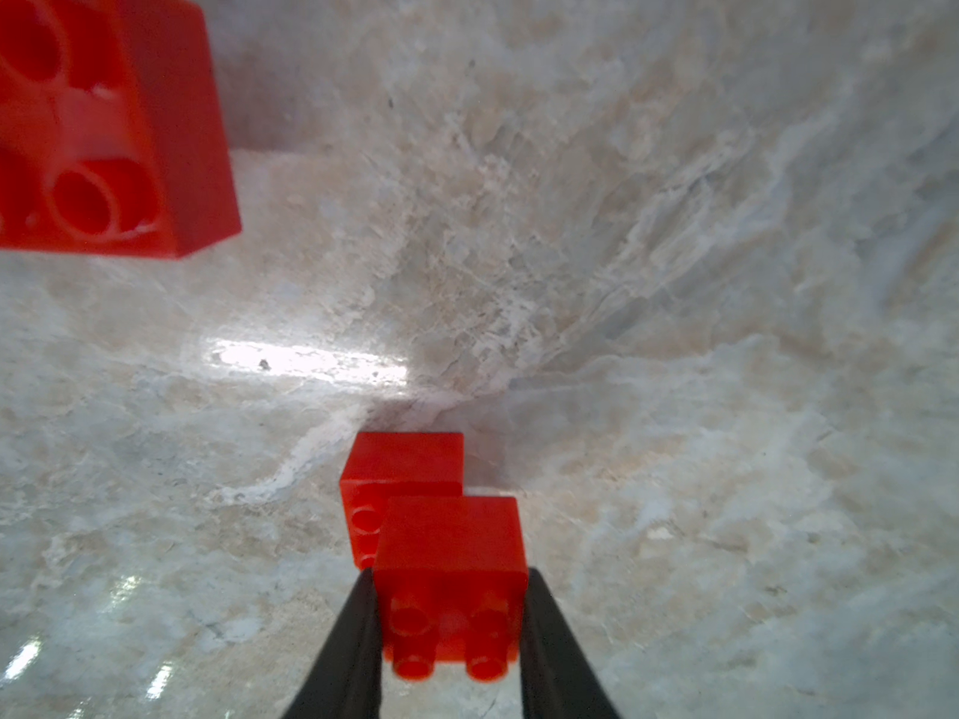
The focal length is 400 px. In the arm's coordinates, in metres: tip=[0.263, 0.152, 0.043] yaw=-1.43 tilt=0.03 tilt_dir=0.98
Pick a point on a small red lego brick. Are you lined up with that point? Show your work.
Small red lego brick: pixel (449, 548)
Spot straight below the gripper: (464, 590)
Gap right in the picture ≈ -0.003 m
Gap up in the picture ≈ 0.017 m
Picture right, in the arm's axes = (cos(yaw), sin(yaw)) = (cos(-1.43), sin(-1.43)) = (0.140, -0.990)
Picture up, in the arm's axes = (-sin(yaw), cos(yaw)) = (0.990, 0.140)
Move = gap right × picture right + gap up × picture up = -0.003 × (0.140, -0.990) + 0.017 × (0.990, 0.140) = (0.016, 0.005) m
Goal = tip + move = (0.263, 0.152) + (0.016, 0.005) = (0.279, 0.157) m
Length of the move = √(0.016² + 0.005²) = 0.017 m
Lined up (within 0.02 m)? 0.017 < 0.02, so yes
